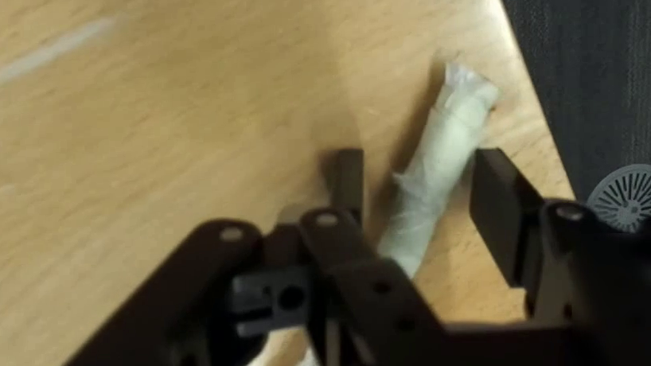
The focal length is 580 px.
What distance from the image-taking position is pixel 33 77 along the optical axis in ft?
0.450

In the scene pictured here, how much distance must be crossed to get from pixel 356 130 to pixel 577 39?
108.3 centimetres

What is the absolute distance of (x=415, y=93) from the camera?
0.156 meters

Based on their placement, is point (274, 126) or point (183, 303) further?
point (274, 126)

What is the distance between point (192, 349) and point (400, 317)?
0.111 ft

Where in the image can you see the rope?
(430, 182)

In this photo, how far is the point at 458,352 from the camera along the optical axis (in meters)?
0.079

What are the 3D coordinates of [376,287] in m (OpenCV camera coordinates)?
(0.008, 0.017, 0.095)

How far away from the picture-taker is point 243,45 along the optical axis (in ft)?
0.469

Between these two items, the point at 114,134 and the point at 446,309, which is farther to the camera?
the point at 446,309

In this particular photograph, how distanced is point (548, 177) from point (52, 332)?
0.482 feet

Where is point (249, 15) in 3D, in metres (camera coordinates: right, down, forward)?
(-0.018, -0.040, 0.141)

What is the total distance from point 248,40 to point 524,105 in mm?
79

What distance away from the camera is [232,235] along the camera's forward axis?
4.65 inches

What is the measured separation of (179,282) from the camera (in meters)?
0.102

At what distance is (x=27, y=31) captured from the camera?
133 millimetres

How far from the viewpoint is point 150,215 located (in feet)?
0.505

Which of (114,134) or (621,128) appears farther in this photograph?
(621,128)
